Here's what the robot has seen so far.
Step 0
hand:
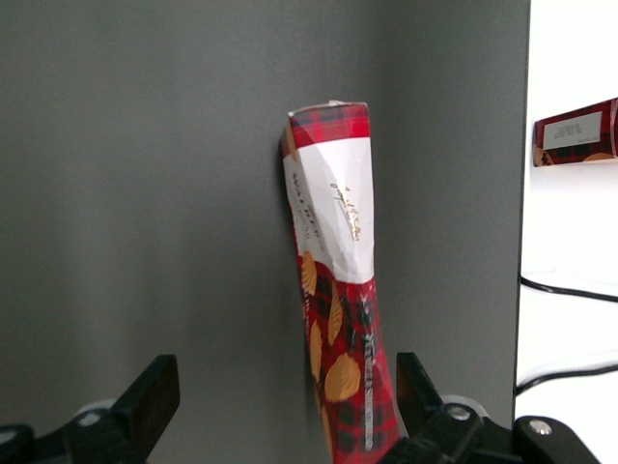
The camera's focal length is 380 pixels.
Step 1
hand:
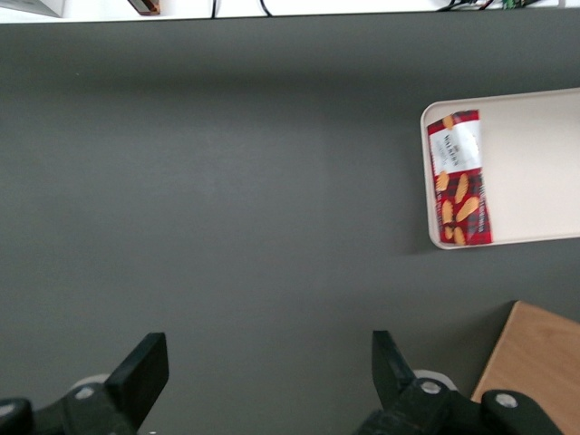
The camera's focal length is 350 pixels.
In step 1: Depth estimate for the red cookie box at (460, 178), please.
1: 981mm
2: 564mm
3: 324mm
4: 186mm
2
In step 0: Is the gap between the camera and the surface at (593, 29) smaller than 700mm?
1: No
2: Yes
2
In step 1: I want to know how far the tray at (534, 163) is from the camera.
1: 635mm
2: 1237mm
1
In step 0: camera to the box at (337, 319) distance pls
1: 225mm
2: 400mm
1
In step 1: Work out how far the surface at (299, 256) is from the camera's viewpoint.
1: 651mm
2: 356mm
1
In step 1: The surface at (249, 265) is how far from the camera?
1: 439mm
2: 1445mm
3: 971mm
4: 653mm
4
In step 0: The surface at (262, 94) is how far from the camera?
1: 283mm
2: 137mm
1
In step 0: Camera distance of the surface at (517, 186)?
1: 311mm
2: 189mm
1
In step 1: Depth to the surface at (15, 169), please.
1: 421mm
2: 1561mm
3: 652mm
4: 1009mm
3
